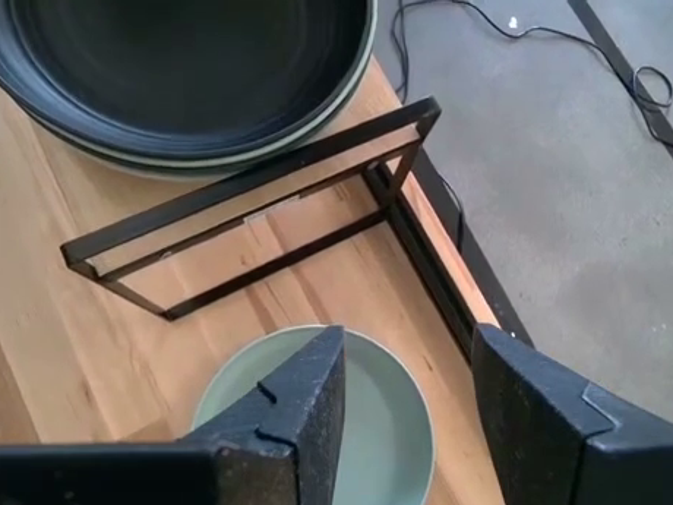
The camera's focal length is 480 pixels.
Along the approach vector, what's the offset from the TCP to the pale green plate at (382, 428) in centimeters? Answer in JSON.
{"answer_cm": 22.4}
